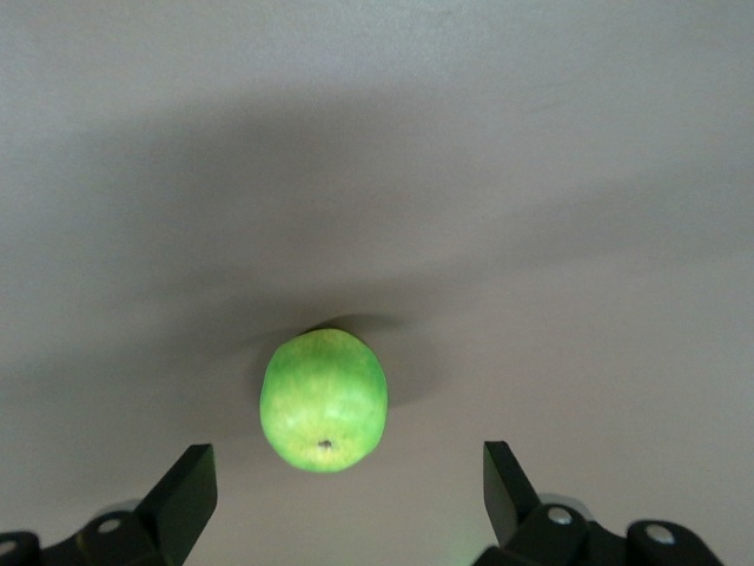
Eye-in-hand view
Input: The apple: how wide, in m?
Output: 0.076
